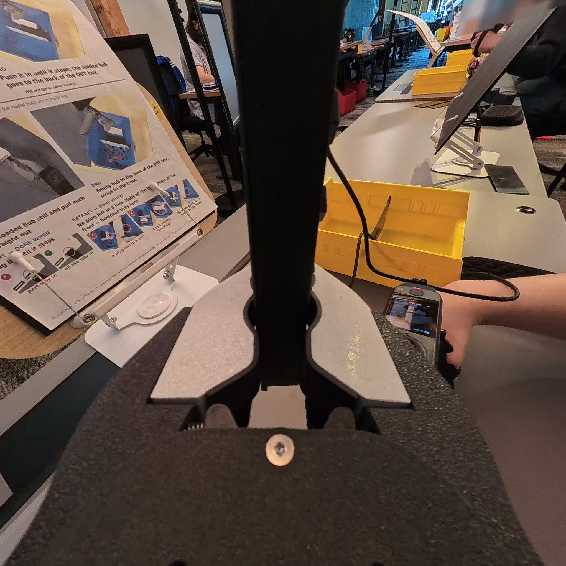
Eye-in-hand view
(1) depth from camera for the spot at pixel (8, 501)
[m] Answer in a sentence.
Solution: The spot at pixel (8, 501) appears at a camera distance of 0.280 m.
(2) i need the depth for the spot at pixel (225, 373)
[m] Answer in a sentence.
Solution: Along the camera's viewing axis, the spot at pixel (225, 373) is 0.069 m out.
(3) The spot at pixel (381, 359): less than 0.096 m from camera? Answer yes or no.
Solution: Yes
(4) How far apart, point to point, are the spot at pixel (225, 373) and the spot at pixel (381, 359) (m)? Answer in a sentence.
Solution: A straight line from the spot at pixel (225, 373) to the spot at pixel (381, 359) would be 0.047 m long.
(5) Where along the depth axis is the spot at pixel (452, 171), counting from the camera (m)? Answer in a sentence.
Solution: As far as I can tell, the spot at pixel (452, 171) is 0.792 m from the camera.
(6) I need to know if the spot at pixel (367, 151) is closer than 0.6 m to the camera. Answer yes or no.
Solution: No
(7) I'd like the distance from the camera to the spot at pixel (392, 224). [m] Answer in a sentence.
Solution: From the lens, the spot at pixel (392, 224) is about 0.546 m away.
(8) Looking at this photo, what's the depth of the spot at pixel (547, 122) (m)? Answer in a sentence.
Solution: The photo places the spot at pixel (547, 122) at a depth of 1.350 m.
